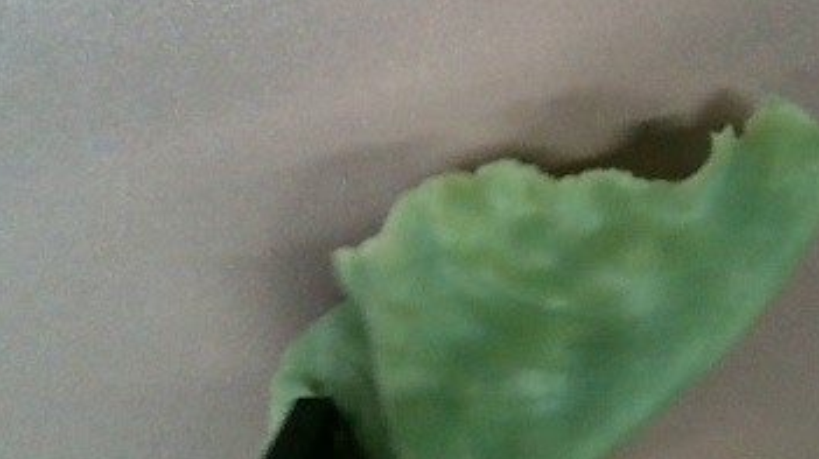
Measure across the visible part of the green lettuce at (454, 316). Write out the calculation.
Physical span ≈ 4.8 cm
Endpoints: (362, 245), (618, 444)
Span in pixels = √((618 - 362)² + (444 - 245)²) = 324 px
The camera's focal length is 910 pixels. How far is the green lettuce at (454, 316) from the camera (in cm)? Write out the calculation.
Distance = focal length · physical span / span in pixels = 910 · 4.8 / 324 = 13.5 cm
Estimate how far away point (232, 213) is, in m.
0.147
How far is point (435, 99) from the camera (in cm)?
13.9
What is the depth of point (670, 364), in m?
0.129
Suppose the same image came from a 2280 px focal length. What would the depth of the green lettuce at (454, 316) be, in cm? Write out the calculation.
Distance = focal length · physical span / span in pixels = 2280 · 4.8 / 324 = 33.8 cm
